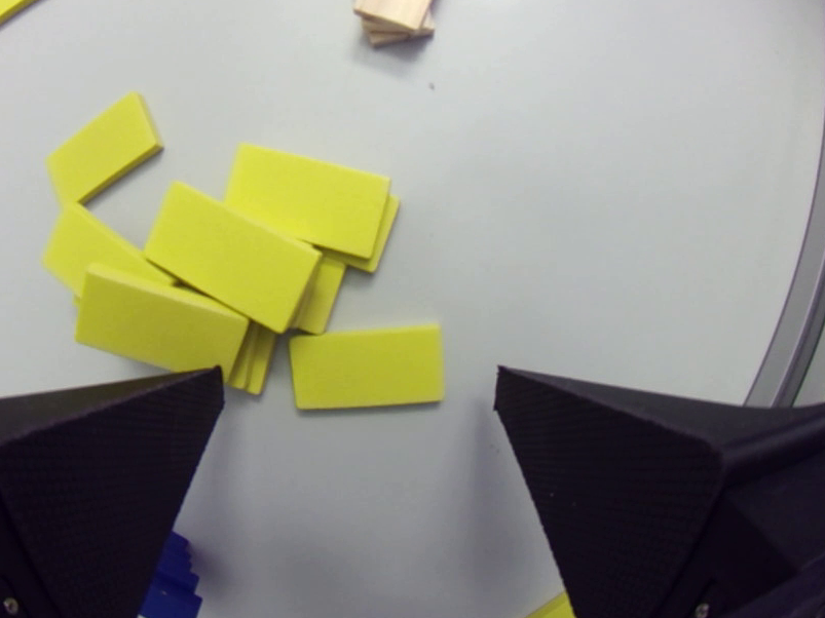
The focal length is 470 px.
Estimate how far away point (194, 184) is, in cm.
13.2
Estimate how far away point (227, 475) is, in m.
0.136
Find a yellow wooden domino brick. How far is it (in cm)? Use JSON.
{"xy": [314, 198], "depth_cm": 11.8}
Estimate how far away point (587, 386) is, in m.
0.082
